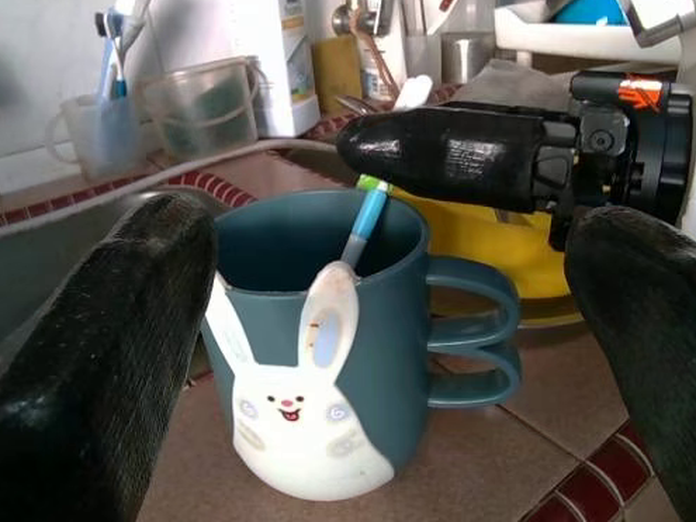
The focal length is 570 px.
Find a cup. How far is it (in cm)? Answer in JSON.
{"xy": [103, 128], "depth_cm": 54.0}
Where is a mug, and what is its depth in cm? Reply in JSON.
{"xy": [318, 345], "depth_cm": 16.6}
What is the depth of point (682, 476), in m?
0.071
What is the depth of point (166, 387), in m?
0.079
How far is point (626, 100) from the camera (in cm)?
16.2
